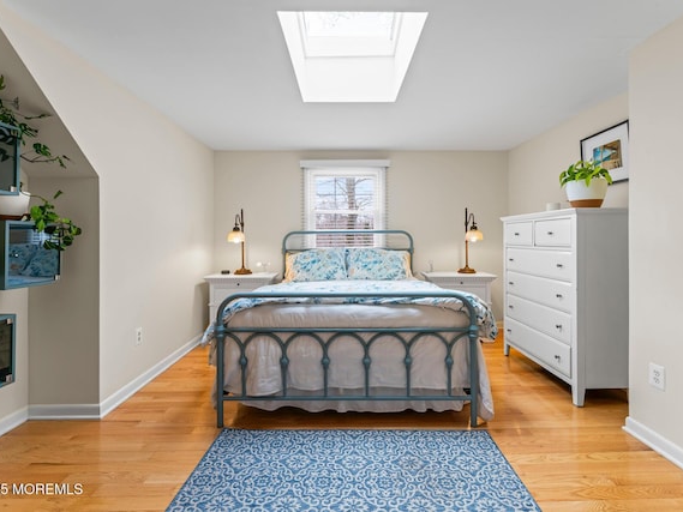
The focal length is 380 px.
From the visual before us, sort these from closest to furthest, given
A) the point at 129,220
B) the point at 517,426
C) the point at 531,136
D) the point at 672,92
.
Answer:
1. the point at 672,92
2. the point at 517,426
3. the point at 129,220
4. the point at 531,136

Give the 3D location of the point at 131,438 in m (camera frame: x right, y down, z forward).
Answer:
(-1.19, 1.04, 2.20)

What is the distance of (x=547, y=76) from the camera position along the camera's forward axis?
2555 millimetres

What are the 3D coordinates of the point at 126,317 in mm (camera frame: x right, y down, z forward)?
(-1535, 438, 2766)

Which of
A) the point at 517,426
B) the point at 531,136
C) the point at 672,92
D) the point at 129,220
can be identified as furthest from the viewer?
the point at 531,136

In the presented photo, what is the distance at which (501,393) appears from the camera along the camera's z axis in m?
2.79

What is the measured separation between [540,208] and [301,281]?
2.60 metres

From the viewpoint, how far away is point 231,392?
94.8 inches

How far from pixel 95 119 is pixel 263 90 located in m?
1.10

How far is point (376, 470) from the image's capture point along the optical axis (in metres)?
1.84

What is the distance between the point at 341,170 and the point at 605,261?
9.66 ft

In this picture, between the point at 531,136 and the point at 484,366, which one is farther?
the point at 531,136

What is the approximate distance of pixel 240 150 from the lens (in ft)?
15.1

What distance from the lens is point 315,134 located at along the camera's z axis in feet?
12.9

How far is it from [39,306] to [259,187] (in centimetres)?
265

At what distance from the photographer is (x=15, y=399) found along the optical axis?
7.74 ft

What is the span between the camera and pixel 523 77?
257 centimetres

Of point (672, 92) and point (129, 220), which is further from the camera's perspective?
point (129, 220)

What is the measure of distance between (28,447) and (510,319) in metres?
3.59

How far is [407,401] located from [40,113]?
268 centimetres

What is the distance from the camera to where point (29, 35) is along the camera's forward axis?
1967 millimetres

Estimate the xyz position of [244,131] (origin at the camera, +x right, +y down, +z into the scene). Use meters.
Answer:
(-0.96, -1.24, 3.80)

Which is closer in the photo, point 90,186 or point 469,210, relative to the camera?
point 90,186
